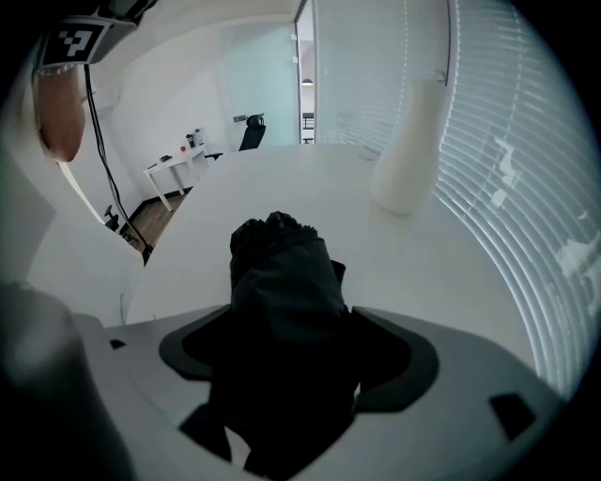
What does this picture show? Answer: A wide-angle view from a gripper shows a black object in front of a white table with a pale vase on it, with window blinds to the right and a desk and chair in the background.
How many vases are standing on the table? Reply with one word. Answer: One
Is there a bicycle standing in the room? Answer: No, there is no bicycle in view.
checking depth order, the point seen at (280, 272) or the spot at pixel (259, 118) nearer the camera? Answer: the point seen at (280, 272)
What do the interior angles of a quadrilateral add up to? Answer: They add up to 360 degrees.
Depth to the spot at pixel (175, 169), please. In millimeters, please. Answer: 1624 mm
